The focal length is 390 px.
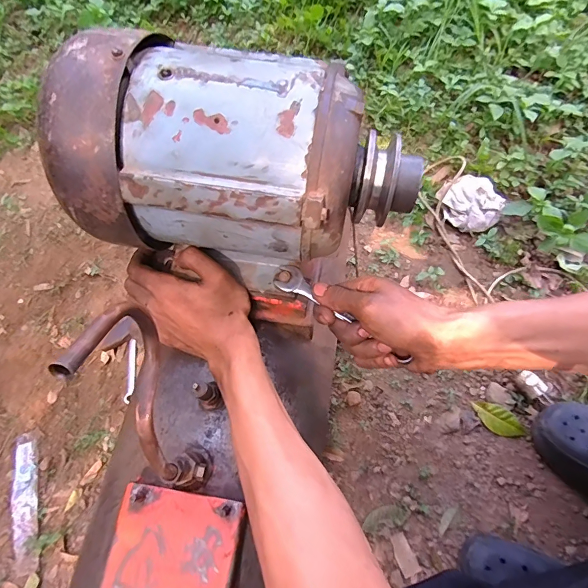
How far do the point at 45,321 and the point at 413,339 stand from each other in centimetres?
72.8

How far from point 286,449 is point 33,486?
562mm

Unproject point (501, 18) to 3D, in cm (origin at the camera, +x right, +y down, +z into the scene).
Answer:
(48.9, -64.9, 90.8)

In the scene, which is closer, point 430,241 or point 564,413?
point 564,413

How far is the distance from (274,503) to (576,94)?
3.473 feet

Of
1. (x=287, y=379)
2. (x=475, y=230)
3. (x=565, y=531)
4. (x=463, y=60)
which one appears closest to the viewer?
(x=287, y=379)

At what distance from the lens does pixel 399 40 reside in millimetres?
934

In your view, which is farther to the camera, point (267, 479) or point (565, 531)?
point (565, 531)

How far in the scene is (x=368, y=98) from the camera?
0.922 metres

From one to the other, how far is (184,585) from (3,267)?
2.475 feet

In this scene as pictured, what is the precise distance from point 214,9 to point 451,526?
1.266 metres

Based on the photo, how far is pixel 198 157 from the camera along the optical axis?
0.842ft

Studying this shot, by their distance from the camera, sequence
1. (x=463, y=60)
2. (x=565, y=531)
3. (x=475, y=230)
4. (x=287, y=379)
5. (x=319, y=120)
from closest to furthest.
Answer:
(x=319, y=120) → (x=287, y=379) → (x=565, y=531) → (x=475, y=230) → (x=463, y=60)

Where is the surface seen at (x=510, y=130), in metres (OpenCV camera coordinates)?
(0.485, -0.366, 0.864)

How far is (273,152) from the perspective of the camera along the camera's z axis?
25.3 centimetres

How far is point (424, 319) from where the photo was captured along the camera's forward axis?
304 mm

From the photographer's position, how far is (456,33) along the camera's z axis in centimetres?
90.6

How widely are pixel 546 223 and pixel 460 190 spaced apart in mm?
164

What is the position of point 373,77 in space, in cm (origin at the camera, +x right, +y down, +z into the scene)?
(19.5, -52.7, 94.1)

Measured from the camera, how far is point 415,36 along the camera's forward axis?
0.935m

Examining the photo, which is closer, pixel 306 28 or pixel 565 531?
pixel 565 531

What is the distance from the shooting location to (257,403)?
0.307 metres

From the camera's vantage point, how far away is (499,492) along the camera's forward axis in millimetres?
605
